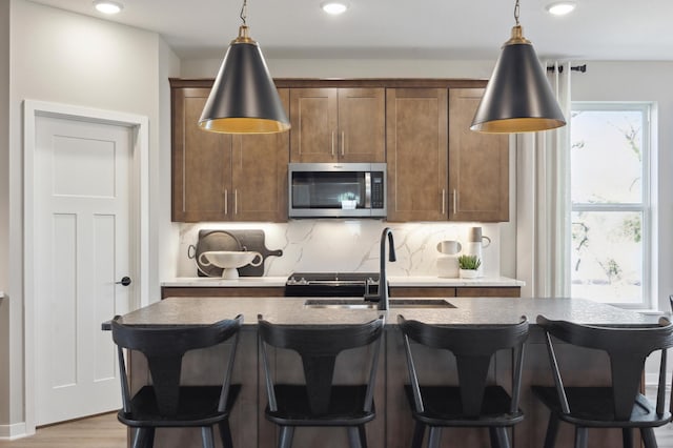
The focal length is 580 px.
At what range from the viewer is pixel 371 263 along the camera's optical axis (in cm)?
488

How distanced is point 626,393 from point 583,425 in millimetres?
184

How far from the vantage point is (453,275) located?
15.3ft

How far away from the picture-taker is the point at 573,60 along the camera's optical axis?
479 cm

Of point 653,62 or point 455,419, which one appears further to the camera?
point 653,62

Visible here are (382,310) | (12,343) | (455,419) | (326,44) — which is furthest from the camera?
(326,44)

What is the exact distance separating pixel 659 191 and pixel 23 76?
4.81 m

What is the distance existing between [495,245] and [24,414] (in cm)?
361

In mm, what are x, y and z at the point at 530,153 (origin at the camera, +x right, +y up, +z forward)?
(1561, 571, 4703)

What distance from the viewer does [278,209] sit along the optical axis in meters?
4.53

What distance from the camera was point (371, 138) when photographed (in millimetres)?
4531

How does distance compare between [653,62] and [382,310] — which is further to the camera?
[653,62]

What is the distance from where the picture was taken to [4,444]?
3396 millimetres

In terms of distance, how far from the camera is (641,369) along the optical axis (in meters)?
2.06

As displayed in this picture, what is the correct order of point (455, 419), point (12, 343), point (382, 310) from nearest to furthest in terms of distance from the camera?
point (455, 419)
point (382, 310)
point (12, 343)

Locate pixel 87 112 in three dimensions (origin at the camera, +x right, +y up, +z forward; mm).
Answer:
(-1633, 735, 3838)

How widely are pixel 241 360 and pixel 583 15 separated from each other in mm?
3121

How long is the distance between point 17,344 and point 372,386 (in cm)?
254

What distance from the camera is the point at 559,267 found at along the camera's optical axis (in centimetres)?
466

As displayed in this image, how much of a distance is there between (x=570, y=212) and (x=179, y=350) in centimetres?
372

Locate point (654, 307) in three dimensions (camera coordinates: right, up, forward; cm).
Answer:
(264, -69, 486)

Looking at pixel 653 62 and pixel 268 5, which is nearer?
pixel 268 5

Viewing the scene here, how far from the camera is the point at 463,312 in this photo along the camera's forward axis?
8.38 feet
